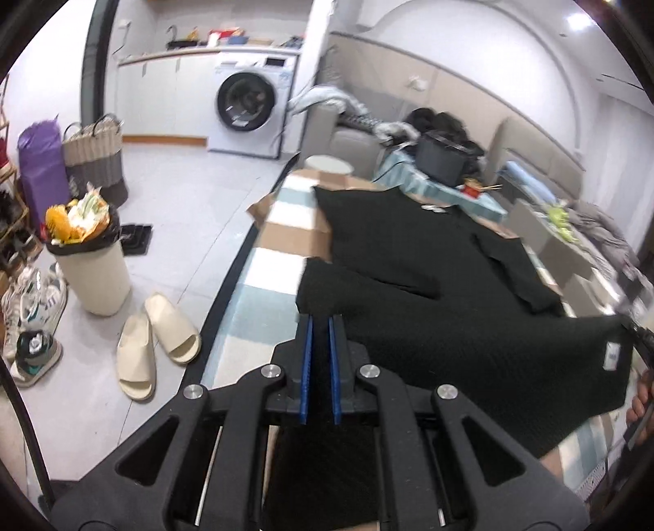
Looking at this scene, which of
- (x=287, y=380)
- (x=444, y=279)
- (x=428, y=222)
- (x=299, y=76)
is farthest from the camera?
(x=299, y=76)

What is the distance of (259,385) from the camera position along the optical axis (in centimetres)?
7.0

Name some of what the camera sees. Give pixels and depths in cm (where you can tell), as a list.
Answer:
- checked cloth (270, 262): 35.1 cm
- full trash bin (92, 262)
- black sweater (429, 294)
- white washing machine (251, 106): 199.8 cm

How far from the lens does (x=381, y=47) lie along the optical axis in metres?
1.911

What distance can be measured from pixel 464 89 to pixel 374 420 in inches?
129.11

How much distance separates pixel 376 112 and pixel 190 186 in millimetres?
1980

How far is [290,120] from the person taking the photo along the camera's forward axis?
2.086 meters

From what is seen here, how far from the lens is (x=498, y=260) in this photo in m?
0.426

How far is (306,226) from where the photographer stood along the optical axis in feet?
1.447

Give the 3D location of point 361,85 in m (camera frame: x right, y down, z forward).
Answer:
(0.446, -1.789, 2.175)

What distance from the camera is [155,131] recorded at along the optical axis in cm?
213.5

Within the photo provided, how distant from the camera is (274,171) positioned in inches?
83.07

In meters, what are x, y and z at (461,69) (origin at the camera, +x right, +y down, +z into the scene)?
(1.642, -2.148, 1.932)

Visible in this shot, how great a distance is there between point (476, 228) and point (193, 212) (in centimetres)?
146.6

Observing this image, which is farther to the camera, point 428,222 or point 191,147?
point 191,147

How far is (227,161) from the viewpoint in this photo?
212.4 cm

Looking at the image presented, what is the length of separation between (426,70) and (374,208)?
268.6 centimetres

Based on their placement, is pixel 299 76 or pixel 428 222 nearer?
pixel 428 222
